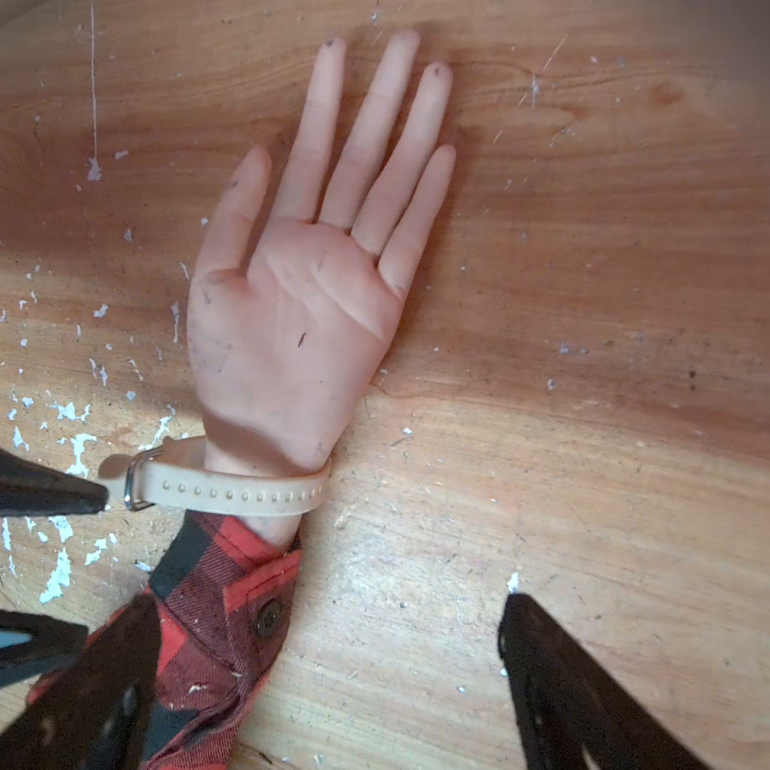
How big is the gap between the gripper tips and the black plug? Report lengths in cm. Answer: I don't see a black plug.
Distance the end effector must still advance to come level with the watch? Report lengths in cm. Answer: Something like 6.7 centimeters.
